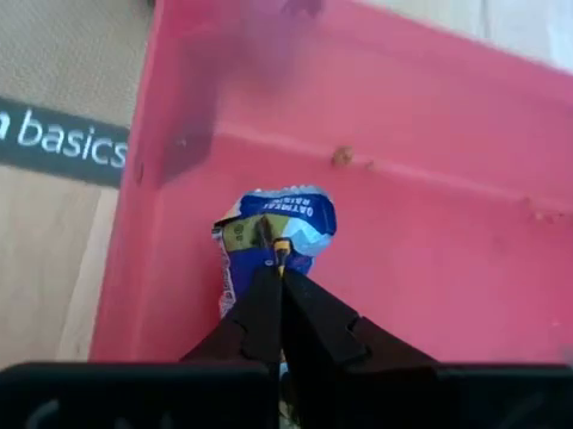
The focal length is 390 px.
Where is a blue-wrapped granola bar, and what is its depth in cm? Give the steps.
Location: (278, 227)
Opposite edges: (222, 260), (333, 205)
Size in pixels = sqrt((333 - 222)^2 + (260 - 205)^2) = 124 px
Real size: about 3.5 cm
Depth = focal length * real size / size in pixels = 390 * 3.5 / 124 = 11.0 cm
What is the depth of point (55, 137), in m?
0.14
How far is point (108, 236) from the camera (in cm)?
13.3
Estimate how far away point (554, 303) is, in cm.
18.4
